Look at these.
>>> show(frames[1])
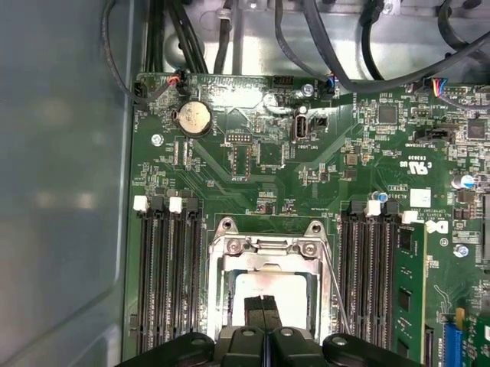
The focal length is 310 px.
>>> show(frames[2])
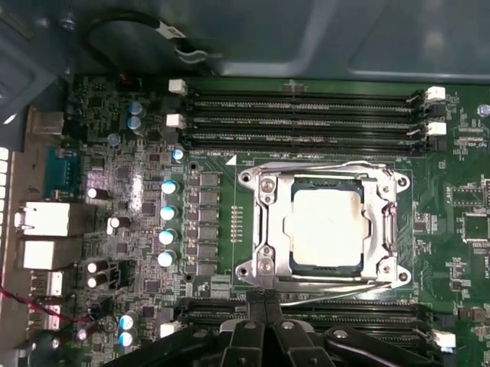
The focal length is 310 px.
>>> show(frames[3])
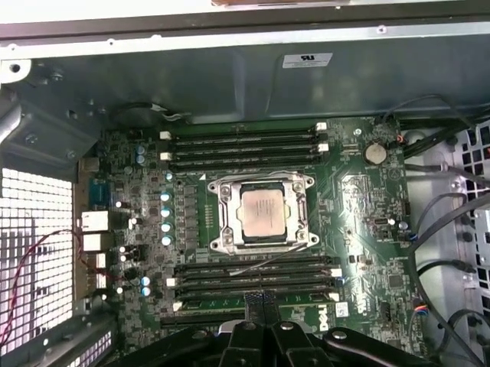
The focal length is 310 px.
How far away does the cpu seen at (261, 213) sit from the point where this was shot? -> Approximately 0.284 metres
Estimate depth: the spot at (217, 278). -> Approximately 0.282 metres
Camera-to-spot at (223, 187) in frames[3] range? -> Approximately 0.289 metres
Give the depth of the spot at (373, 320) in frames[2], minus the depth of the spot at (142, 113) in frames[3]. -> -0.093 metres
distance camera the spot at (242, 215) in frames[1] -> Approximately 0.191 metres
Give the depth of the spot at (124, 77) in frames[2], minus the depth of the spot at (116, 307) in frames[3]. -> -0.108 metres
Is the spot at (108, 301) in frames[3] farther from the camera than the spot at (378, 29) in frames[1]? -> Yep
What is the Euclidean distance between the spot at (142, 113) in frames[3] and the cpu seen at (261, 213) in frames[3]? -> Approximately 0.138 metres
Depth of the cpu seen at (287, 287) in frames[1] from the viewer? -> Approximately 0.181 metres
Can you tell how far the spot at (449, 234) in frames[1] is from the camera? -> Approximately 0.191 metres
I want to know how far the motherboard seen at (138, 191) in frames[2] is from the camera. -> Approximately 0.182 metres
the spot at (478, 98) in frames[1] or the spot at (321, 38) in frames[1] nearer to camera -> The spot at (321, 38) in frames[1]
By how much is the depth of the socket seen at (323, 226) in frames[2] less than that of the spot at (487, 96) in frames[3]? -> 0.094 metres
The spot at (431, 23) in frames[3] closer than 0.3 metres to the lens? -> Yep
